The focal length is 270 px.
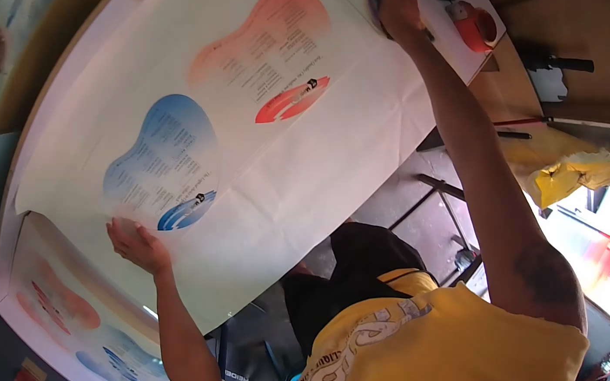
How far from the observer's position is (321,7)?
1.397ft

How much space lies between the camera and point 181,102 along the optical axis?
0.440m

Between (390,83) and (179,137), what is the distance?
432 mm

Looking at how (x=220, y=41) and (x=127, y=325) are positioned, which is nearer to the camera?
(x=220, y=41)

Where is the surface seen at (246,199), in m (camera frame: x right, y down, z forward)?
(-0.114, 0.018, 0.512)

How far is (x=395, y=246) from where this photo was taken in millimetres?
610

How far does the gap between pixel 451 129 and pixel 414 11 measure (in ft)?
0.843

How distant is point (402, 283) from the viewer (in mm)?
532

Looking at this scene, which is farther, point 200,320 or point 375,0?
point 200,320

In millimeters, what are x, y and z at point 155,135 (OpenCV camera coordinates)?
(-288, -101, 448)

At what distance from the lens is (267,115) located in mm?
474

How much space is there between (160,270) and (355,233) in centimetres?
50.0

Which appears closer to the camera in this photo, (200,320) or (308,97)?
(308,97)

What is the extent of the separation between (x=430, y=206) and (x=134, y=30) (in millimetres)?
1625

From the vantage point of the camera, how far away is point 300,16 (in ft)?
1.393

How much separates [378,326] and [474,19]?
0.628 m

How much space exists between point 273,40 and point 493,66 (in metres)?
0.804

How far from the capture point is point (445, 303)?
23.4cm

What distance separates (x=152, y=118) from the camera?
17.23 inches

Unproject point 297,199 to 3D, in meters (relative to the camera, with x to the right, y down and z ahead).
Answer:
(-0.014, 0.019, 0.529)

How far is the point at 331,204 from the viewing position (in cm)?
54.8
